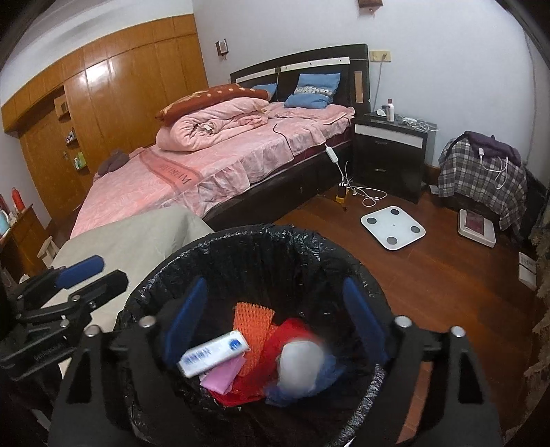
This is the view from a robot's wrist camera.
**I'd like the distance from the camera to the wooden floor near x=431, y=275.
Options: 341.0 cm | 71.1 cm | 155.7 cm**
71.1 cm

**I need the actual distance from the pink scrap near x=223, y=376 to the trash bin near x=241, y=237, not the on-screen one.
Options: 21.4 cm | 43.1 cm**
21.4 cm

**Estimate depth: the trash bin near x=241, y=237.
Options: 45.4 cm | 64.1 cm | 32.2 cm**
32.2 cm

